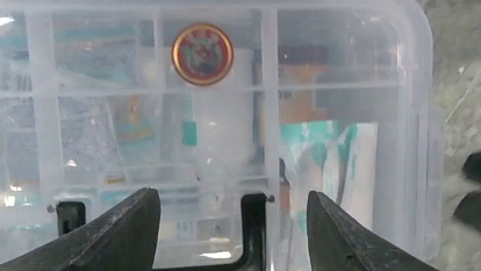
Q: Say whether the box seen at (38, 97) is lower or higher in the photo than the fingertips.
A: higher
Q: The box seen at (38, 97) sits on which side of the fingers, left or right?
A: left
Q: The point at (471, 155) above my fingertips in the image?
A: yes
